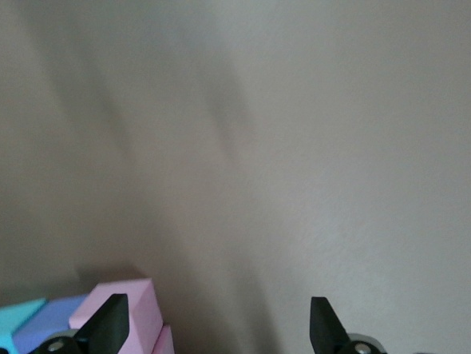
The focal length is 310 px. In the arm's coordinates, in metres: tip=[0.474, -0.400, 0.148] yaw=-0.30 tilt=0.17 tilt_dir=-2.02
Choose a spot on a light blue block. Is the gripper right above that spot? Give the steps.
Light blue block: at (3, 321)
Where the gripper would land: (232, 218)
Gap right in the image ≈ -0.240 m
Gap up in the image ≈ -0.100 m
Image right, in the arm's axes = (cos(yaw), sin(yaw)) = (cos(-0.30), sin(-0.30)) = (0.955, -0.296)
Image up, in the arm's axes = (-sin(yaw), cos(yaw)) = (0.296, 0.955)
Move = gap right × image right + gap up × image up = -0.240 × (0.955, -0.296) + (-0.100) × (0.296, 0.955) = (-0.259, -0.024) m
New position = tip + move = (0.474, -0.400) + (-0.259, -0.024) = (0.215, -0.424) m
Length of the move = √((-0.259)² + (-0.024)²) = 0.260 m
Lined up (within 0.02 m)? 0.260 ≥ 0.02, so no
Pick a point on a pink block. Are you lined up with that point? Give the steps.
Pink block: at (145, 319)
Where the gripper would land: (232, 218)
Gap right in the image ≈ -0.087 m
Gap up in the image ≈ -0.093 m
Image right, in the arm's axes = (cos(yaw), sin(yaw)) = (cos(-0.30), sin(-0.30)) = (0.955, -0.296)
Image up, in the arm's axes = (-sin(yaw), cos(yaw)) = (0.296, 0.955)
Move = gap right × image right + gap up × image up = -0.087 × (0.955, -0.296) + (-0.093) × (0.296, 0.955) = (-0.111, -0.063) m
New position = tip + move = (0.474, -0.400) + (-0.111, -0.063) = (0.363, -0.463) m
Length of the move = √((-0.111)² + (-0.063)²) = 0.128 m
Lined up (within 0.02 m)? 0.128 ≥ 0.02, so no
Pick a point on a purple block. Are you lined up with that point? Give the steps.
Purple block: at (49, 320)
Where the gripper would land: (232, 218)
Gap right in the image ≈ -0.184 m
Gap up in the image ≈ -0.092 m
Image right, in the arm's axes = (cos(yaw), sin(yaw)) = (cos(-0.30), sin(-0.30)) = (0.955, -0.296)
Image up, in the arm's axes = (-sin(yaw), cos(yaw)) = (0.296, 0.955)
Move = gap right × image right + gap up × image up = -0.184 × (0.955, -0.296) + (-0.092) × (0.296, 0.955) = (-0.203, -0.033) m
New position = tip + move = (0.474, -0.400) + (-0.203, -0.033) = (0.271, -0.433) m
Length of the move = √((-0.203)² + (-0.033)²) = 0.206 m
Lined up (within 0.02 m)? 0.206 ≥ 0.02, so no
